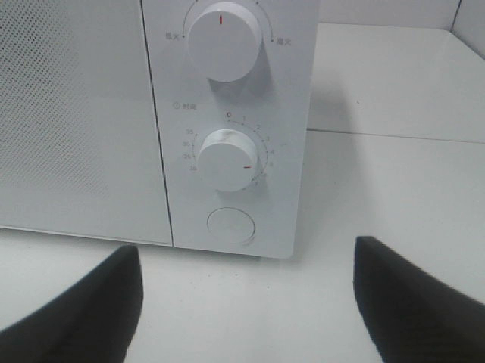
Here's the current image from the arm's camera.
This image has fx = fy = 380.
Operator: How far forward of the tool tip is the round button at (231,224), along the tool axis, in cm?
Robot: 14.0
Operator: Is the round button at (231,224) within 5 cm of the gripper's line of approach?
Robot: No.
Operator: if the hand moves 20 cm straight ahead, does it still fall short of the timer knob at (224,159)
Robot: No.
